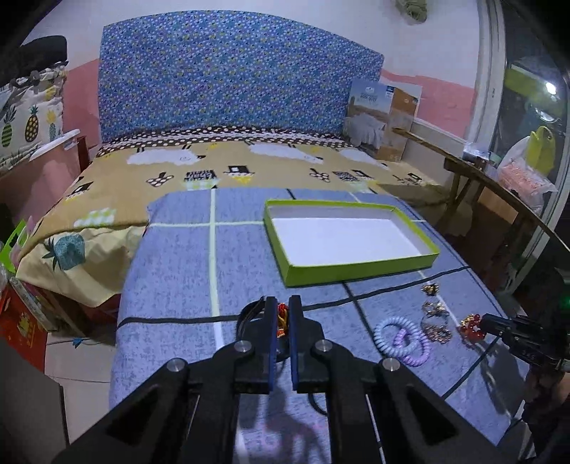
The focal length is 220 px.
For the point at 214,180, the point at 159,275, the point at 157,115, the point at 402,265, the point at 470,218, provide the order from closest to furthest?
the point at 159,275 < the point at 402,265 < the point at 214,180 < the point at 470,218 < the point at 157,115

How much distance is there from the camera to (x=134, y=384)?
126 mm

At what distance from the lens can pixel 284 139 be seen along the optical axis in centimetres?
119.8

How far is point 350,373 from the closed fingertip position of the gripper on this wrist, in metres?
0.076

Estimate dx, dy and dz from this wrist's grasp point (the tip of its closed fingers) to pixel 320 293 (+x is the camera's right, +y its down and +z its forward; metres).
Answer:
(0.045, 0.021, 0.120)

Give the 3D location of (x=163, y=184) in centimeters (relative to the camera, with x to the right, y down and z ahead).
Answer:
(-33.9, -17.5, 54.7)

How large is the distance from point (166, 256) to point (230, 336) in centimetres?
13.9

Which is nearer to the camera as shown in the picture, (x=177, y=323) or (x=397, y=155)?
(x=177, y=323)

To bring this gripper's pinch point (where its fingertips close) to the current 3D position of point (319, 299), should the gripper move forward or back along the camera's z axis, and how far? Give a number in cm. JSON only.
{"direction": "forward", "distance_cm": 11.3}

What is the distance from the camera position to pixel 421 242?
35.0 cm

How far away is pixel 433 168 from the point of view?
1.145 meters

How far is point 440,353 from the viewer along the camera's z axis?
191 mm

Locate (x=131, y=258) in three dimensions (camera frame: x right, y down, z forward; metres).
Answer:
(-0.343, 0.030, 0.414)

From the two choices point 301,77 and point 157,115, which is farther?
point 301,77

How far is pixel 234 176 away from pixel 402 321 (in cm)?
61.1

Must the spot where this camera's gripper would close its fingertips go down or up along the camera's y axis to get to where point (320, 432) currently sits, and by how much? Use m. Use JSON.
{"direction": "down", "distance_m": 0.115}

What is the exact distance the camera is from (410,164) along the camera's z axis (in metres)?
1.307

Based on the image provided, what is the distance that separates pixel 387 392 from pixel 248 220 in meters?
0.325

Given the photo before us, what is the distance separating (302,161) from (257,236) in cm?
68.3

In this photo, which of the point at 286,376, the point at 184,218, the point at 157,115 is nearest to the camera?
the point at 286,376

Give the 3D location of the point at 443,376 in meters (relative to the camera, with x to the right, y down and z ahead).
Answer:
(0.184, 0.149, 0.165)

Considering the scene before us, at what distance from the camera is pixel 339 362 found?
2.49 inches

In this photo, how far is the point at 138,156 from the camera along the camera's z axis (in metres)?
0.745

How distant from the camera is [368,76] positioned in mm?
1213

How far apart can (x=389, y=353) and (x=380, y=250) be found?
191 mm

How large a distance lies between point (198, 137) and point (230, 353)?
1192mm
